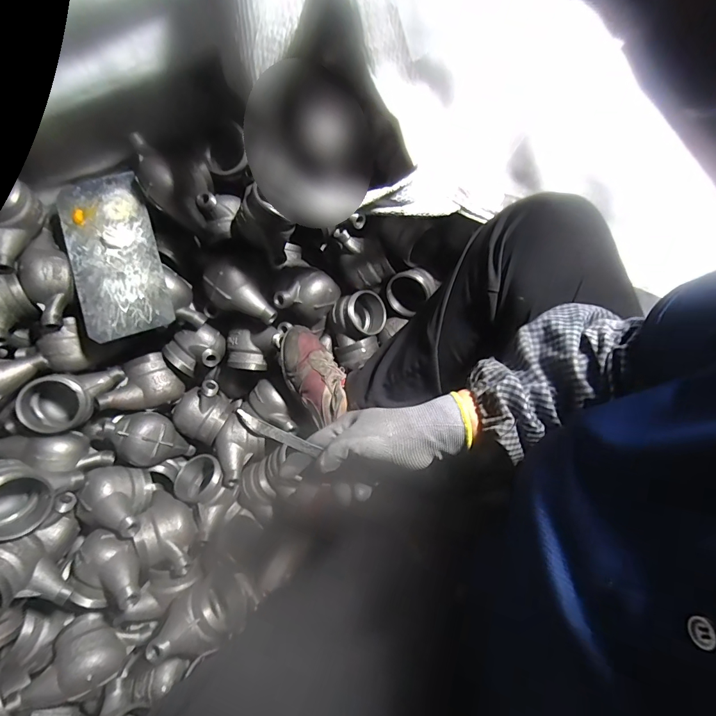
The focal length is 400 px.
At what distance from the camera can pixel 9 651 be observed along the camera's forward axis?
52.1 centimetres

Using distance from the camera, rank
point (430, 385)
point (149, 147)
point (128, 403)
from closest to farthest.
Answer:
point (430, 385) < point (149, 147) < point (128, 403)

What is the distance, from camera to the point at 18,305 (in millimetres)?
535

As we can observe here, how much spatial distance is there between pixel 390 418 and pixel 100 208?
51.9 centimetres

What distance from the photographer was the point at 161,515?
0.580m

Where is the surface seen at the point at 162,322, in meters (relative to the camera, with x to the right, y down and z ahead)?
(-0.273, -0.050, 0.558)

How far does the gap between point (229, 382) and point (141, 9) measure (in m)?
0.498

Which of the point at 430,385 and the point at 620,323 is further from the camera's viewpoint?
the point at 430,385

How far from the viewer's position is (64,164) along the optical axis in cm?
57.3

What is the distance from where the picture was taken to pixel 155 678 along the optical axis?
52.3 cm

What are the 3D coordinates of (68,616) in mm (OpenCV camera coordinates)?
(-404, 360, 558)

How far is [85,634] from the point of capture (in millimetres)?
528

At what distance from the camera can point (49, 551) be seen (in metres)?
0.533

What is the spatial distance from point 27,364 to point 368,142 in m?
0.540

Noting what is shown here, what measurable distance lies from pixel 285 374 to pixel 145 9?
0.447 m

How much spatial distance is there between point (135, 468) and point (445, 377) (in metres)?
0.485

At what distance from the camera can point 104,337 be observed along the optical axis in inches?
21.52

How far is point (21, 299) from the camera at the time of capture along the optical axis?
534mm

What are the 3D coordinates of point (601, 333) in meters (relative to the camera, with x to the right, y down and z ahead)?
(0.205, -0.020, 0.337)

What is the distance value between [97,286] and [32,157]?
0.634 ft

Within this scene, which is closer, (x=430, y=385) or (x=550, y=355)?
(x=550, y=355)

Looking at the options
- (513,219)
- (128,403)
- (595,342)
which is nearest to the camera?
(595,342)

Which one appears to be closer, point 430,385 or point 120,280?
point 430,385
